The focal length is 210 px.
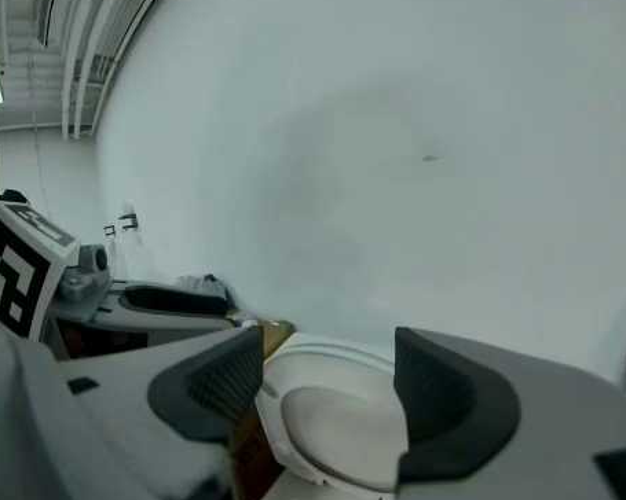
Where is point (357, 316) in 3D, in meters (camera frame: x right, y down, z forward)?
(0.104, 0.161, 0.485)

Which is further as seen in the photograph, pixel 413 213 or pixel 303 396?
pixel 413 213

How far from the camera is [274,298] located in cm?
61.8

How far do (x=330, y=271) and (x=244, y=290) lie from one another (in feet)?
1.150

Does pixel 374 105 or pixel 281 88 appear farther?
pixel 281 88

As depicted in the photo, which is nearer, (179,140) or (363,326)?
(363,326)

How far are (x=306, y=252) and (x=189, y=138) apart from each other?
0.630 meters

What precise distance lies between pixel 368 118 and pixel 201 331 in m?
0.413

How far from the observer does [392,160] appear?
34.4 cm

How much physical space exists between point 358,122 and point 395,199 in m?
0.170

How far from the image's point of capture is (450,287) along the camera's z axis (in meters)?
0.357

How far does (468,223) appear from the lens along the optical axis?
12.15 inches

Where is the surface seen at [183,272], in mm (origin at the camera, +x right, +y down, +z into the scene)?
(-624, 120, 929)

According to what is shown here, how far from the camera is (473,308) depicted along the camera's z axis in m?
0.342

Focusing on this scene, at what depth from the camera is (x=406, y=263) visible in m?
0.388

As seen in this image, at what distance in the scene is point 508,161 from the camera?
242 mm

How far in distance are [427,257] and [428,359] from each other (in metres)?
0.344

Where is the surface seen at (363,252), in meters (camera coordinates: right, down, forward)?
(0.107, 0.005, 0.429)

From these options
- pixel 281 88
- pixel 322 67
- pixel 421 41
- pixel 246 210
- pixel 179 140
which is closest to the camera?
pixel 421 41

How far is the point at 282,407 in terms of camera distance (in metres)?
0.341

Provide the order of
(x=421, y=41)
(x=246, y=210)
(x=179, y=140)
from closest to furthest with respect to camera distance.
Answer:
1. (x=421, y=41)
2. (x=246, y=210)
3. (x=179, y=140)

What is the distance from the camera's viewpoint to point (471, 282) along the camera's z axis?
33.3 centimetres

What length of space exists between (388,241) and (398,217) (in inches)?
2.01
